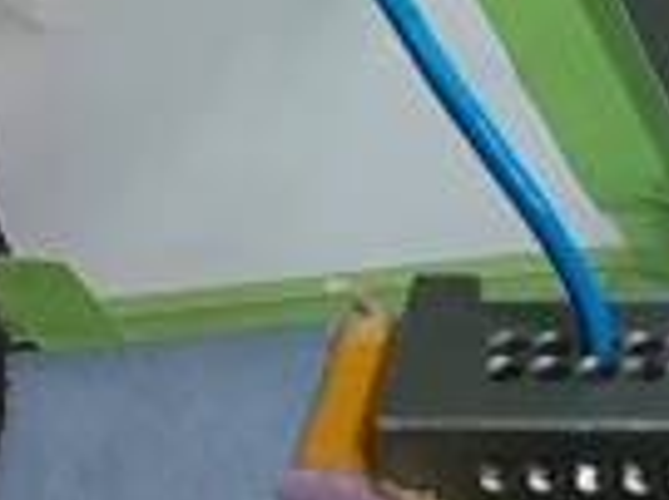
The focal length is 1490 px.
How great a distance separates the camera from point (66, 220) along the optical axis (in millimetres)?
618

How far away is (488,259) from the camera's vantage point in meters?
0.537

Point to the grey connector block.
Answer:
(636, 408)

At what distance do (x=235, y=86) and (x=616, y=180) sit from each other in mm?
133

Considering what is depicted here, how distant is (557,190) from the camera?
1.612ft

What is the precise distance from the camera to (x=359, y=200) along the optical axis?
0.535 meters

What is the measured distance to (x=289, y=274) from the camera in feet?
1.924

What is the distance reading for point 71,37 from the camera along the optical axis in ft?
1.772

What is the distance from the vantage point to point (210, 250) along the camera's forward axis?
0.592 metres

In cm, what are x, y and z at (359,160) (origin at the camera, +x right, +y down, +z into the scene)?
(0.8, -3.0, 51.7)

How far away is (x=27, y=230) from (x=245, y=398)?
0.451ft

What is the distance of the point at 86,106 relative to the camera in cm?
56.5

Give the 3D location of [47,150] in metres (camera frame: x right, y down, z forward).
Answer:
(-0.106, -0.038, 0.595)
